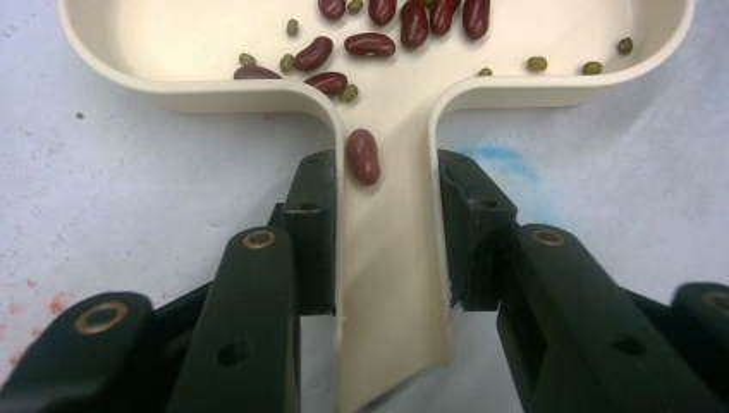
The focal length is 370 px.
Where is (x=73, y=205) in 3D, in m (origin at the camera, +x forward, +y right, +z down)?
(0.116, -0.091, 0.000)

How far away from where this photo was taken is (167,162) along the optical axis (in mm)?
118

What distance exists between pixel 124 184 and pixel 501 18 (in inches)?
4.99

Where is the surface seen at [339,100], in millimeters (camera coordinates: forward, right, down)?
(107, -7, -31)

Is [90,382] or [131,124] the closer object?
[90,382]

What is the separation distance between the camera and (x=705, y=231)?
0.11m

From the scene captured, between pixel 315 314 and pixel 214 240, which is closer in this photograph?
pixel 315 314

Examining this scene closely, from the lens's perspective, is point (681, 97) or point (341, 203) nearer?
point (341, 203)

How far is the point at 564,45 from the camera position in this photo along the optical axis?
11.0 centimetres

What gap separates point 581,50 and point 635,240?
0.06m

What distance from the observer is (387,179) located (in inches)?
4.04

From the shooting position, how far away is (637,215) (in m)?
0.11

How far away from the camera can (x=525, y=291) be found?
0.06m

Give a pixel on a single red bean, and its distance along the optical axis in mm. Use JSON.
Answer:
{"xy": [363, 155], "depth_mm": 98}

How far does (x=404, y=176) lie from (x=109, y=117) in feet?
0.32

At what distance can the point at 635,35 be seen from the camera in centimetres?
10.9

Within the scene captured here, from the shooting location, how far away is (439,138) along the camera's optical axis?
0.11 metres

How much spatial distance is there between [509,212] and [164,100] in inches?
3.41
